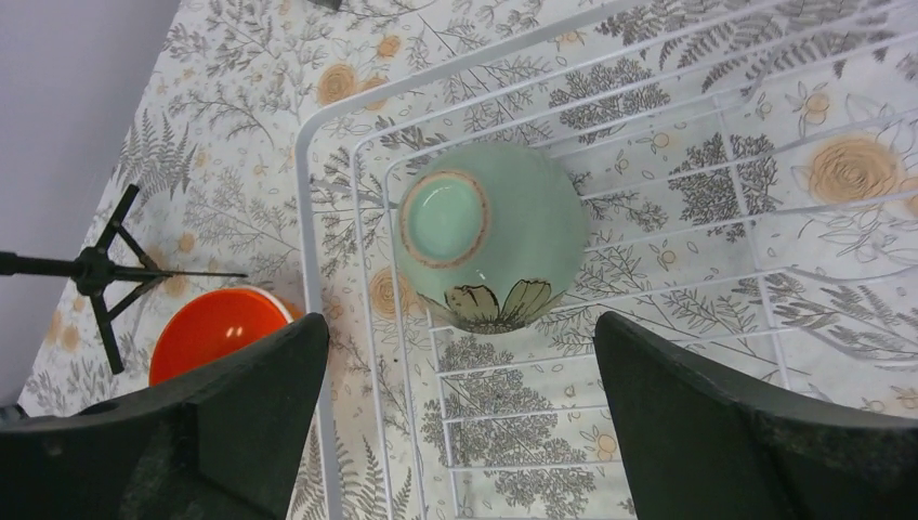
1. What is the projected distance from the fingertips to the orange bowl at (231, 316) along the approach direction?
4.3 inches.
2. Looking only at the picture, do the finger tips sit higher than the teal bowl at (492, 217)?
No.
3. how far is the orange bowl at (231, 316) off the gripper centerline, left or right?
Left 6.7 inches.
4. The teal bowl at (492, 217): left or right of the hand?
Right.
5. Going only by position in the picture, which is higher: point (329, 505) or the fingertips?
The fingertips.
